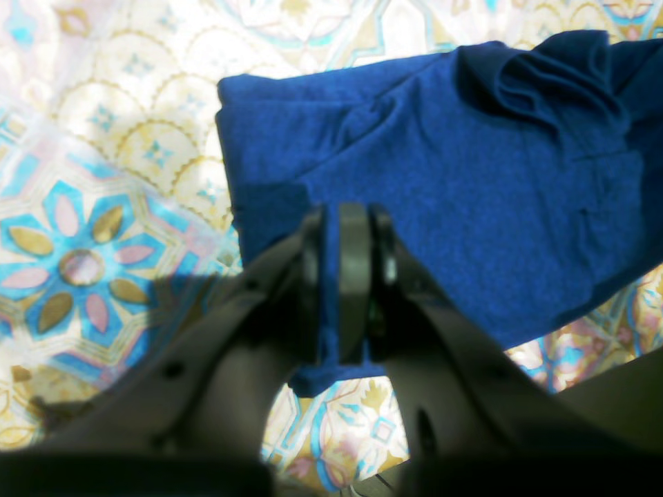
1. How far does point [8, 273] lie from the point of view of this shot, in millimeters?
165 millimeters.
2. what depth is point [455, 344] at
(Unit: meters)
0.068 meters.
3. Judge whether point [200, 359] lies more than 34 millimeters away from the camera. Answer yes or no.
Yes.
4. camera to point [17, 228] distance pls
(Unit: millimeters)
165 millimeters.
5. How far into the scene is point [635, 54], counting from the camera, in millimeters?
247 millimeters.
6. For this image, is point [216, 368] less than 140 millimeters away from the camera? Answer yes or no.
Yes.
